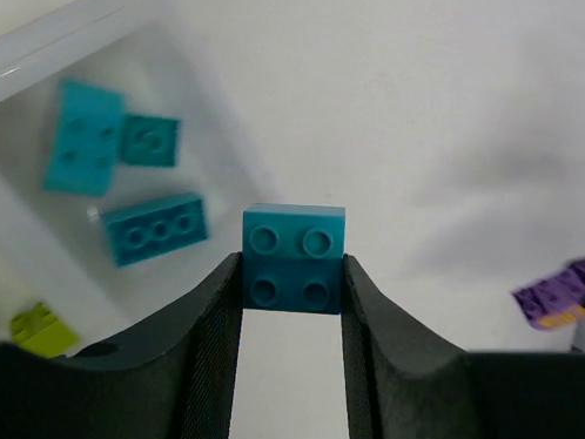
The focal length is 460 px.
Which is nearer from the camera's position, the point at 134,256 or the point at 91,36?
the point at 91,36

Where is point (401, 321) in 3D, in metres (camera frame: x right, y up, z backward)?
(0.022, -0.020, -0.091)

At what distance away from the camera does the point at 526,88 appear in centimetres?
53.5

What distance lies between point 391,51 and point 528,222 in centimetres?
34.8

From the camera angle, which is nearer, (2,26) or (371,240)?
(2,26)

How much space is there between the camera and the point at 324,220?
13.7 cm

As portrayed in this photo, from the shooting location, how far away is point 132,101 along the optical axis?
0.963ft

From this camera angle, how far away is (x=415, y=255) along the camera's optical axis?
19.34 inches

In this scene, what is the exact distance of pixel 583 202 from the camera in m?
0.693

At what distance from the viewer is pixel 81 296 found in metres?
0.234

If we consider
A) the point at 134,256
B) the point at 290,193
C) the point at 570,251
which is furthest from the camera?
the point at 570,251

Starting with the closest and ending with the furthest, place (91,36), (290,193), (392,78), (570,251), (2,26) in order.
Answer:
(91,36), (2,26), (290,193), (392,78), (570,251)

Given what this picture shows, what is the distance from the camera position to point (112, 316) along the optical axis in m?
0.249

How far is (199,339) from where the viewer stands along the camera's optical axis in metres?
0.087

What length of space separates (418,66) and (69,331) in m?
0.361

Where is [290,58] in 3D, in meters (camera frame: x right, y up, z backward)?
(-0.001, 0.125, -0.351)

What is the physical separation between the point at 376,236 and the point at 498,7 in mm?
279

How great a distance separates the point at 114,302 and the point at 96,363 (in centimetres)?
27.4

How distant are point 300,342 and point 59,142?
0.274m

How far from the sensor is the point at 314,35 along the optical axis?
357 millimetres

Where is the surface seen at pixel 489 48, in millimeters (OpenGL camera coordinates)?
(211, 184, -477)

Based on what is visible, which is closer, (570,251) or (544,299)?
(544,299)

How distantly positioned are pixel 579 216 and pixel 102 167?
0.711 metres
